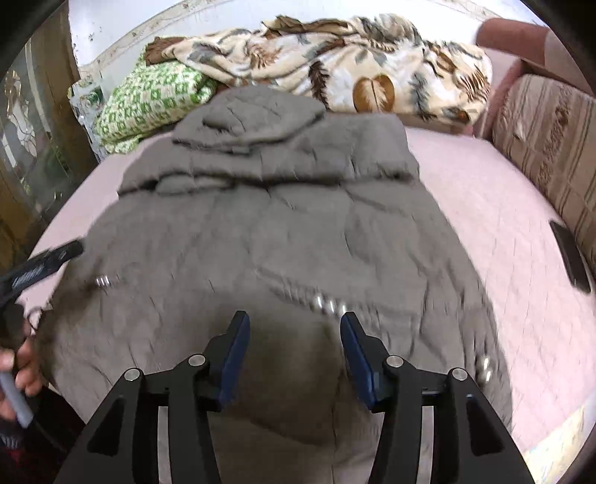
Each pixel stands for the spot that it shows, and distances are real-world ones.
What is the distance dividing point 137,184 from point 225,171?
0.568 ft

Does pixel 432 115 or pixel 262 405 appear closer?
pixel 262 405

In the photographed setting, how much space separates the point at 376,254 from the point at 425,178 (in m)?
0.227

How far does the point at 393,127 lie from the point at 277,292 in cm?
30.6

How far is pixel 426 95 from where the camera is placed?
38.8cm

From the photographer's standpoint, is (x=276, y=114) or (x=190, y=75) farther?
(x=190, y=75)

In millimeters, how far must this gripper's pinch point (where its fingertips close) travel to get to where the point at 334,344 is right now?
37

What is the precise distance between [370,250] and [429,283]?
0.187 ft

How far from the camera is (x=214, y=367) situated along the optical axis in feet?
0.237

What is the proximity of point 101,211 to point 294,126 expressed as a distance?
1.418 ft

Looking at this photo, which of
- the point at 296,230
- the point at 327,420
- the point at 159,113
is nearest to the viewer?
the point at 327,420

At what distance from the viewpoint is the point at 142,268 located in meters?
0.198

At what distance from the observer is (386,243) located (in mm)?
186

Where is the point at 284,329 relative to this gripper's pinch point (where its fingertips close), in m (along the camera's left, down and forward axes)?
(0.008, 0.014, 0.023)

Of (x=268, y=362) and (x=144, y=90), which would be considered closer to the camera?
(x=268, y=362)

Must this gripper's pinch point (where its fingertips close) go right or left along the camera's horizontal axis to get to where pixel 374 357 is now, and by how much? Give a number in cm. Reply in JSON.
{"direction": "right", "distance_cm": 3.0}

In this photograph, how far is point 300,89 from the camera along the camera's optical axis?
18.42 inches

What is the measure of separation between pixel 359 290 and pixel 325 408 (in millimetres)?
87

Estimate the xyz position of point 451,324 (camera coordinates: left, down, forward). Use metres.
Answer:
(-0.114, 0.049, 0.132)

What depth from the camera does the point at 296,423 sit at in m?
0.112

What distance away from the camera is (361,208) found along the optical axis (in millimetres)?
222

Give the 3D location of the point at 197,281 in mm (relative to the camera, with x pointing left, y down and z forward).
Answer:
(83, 22, 183)

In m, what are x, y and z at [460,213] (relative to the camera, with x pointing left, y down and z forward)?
(-0.231, -0.060, 0.251)

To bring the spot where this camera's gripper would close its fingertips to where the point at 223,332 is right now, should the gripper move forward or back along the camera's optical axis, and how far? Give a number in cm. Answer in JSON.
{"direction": "forward", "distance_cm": 2.4}

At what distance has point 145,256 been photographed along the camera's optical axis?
8.20 inches

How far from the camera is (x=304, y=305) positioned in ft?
0.533

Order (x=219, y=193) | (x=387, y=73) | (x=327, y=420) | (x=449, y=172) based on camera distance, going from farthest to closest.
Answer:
(x=387, y=73), (x=449, y=172), (x=219, y=193), (x=327, y=420)
